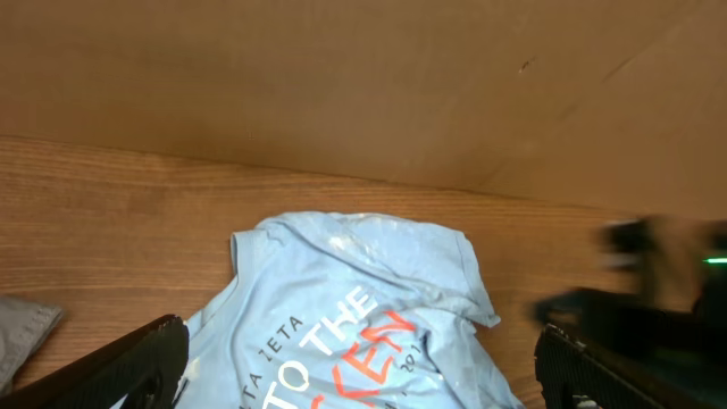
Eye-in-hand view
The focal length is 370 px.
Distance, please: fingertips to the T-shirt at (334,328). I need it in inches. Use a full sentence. The separation between the fingertips and the T-shirt at (334,328) measures 13.1 in.
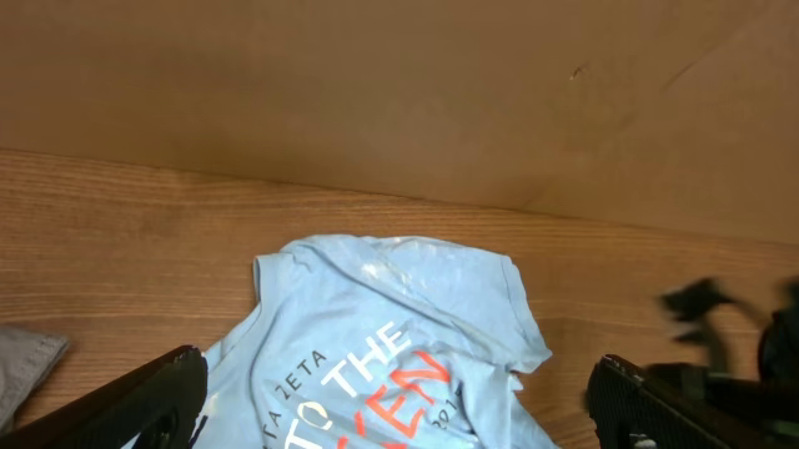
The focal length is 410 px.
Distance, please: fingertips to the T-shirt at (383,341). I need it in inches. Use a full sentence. The separation between the fingertips and the T-shirt at (383,341) measures 13.5 in.
